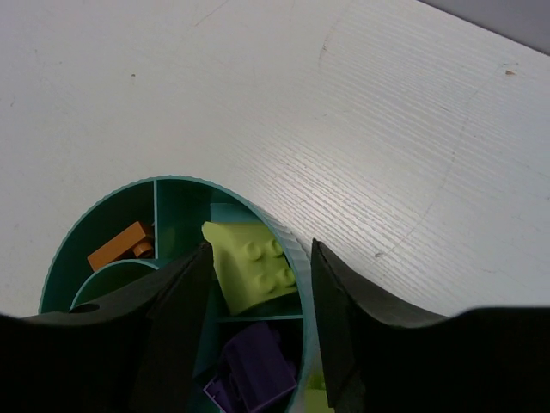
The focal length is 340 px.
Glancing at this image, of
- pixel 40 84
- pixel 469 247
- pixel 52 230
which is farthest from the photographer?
pixel 40 84

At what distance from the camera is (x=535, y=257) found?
0.213m

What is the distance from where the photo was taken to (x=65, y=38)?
1.097 feet

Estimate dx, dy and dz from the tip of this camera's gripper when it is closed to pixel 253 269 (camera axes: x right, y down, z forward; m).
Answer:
(-0.003, 0.010, 0.003)

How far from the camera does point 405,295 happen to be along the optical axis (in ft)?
0.748

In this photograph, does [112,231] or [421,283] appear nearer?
[112,231]

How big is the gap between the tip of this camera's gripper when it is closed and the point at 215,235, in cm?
2.8

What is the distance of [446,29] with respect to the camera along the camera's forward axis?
0.247 m

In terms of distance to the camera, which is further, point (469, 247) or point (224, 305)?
point (469, 247)

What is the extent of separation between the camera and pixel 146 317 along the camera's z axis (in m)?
0.076

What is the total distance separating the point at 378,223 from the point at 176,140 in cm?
17.8

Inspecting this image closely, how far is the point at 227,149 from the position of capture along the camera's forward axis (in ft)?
0.901

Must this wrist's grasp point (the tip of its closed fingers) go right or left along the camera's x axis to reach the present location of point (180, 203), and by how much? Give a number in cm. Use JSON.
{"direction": "left", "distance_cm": 4.7}

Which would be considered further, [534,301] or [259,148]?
[259,148]

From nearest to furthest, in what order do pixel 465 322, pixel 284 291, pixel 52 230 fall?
pixel 465 322 < pixel 284 291 < pixel 52 230

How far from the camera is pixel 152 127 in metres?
0.295

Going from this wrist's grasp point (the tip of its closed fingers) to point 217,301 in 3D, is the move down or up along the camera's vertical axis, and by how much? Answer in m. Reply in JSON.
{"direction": "down", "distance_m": 0.026}

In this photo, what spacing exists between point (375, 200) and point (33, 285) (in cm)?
30.5

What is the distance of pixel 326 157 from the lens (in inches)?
10.01

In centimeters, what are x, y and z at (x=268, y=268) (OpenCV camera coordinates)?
(-0.3, 2.6, 15.6)

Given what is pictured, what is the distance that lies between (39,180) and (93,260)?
0.691 feet

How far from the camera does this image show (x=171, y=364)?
94 millimetres

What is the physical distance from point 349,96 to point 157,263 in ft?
0.621

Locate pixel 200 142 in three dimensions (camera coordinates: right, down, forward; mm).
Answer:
(-62, -58, 281)

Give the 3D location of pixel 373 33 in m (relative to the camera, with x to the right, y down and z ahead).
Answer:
(0.076, -0.139, 0.260)

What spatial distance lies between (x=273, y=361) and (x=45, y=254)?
0.858ft

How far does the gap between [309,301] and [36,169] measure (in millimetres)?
307
